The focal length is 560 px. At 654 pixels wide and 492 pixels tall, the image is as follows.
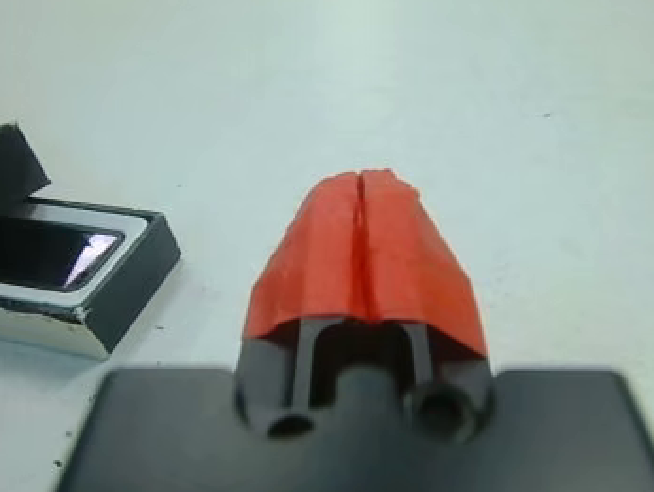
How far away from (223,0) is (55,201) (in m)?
0.297

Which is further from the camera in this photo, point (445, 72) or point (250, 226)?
point (445, 72)

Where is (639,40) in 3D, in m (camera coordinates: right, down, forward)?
(0.171, -0.112, 0.297)

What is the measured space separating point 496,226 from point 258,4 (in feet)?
1.022

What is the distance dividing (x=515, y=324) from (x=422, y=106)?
143mm

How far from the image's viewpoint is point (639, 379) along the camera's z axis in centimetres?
14.6

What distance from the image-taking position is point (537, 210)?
0.203 m

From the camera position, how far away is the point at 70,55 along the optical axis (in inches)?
15.63

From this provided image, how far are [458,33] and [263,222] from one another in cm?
19.9

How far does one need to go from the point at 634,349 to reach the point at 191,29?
361 millimetres

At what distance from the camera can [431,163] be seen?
236 mm

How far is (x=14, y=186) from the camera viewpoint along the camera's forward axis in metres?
0.207

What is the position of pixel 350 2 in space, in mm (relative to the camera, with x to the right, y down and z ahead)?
(17, -177, 407)

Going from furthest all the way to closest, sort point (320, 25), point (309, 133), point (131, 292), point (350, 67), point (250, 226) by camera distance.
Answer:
point (320, 25)
point (350, 67)
point (309, 133)
point (250, 226)
point (131, 292)

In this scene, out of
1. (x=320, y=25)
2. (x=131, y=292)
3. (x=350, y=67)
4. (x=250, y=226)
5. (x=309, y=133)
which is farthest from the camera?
(x=320, y=25)

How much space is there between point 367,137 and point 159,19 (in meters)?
0.254

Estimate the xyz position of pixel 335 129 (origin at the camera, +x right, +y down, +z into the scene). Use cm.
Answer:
(0.4, -5.6, 27.0)

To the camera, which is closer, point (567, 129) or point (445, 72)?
point (567, 129)

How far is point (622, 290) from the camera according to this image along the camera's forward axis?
0.170 meters

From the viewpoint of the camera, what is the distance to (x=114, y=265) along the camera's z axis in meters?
0.183

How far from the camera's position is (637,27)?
1.019ft

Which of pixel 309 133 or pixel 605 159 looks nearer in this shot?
pixel 605 159

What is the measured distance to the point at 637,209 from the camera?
0.196m
